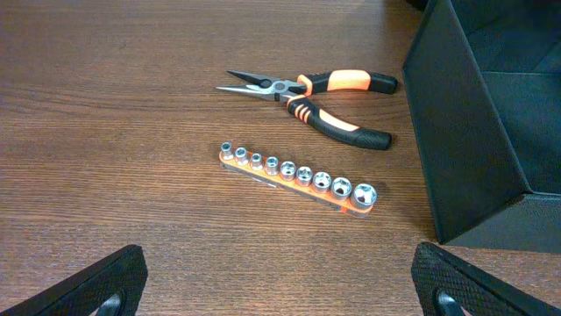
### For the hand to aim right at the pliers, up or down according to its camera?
Up.

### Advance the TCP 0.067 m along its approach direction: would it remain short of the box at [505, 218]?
No.

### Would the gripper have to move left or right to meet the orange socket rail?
Right.

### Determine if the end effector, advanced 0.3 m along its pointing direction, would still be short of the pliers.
No.

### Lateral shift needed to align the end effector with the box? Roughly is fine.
Right by 0.11 m.

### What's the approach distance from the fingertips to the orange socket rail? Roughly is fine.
0.10 m.

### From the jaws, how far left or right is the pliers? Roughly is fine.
Left by 0.01 m.

